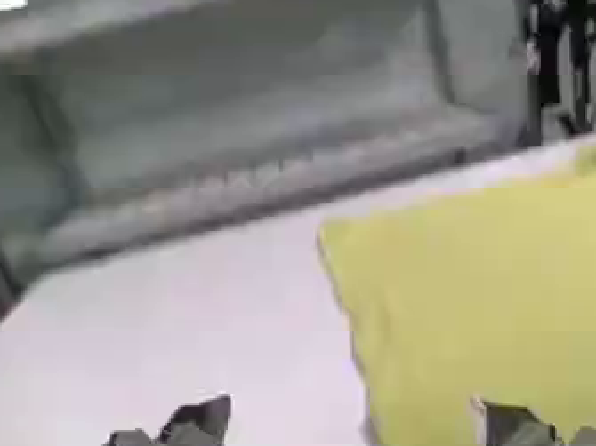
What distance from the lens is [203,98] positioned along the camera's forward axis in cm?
140.0

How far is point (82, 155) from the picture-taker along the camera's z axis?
1420 mm

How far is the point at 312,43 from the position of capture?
4.495 ft

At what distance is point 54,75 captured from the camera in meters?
1.353

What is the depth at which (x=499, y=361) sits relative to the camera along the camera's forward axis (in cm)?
35.0

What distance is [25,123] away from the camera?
119.8 cm

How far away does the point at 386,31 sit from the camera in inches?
53.91

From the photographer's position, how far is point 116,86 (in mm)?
1380

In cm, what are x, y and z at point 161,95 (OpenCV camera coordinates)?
(-31.8, -29.6, 139.2)

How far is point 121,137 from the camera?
1422mm
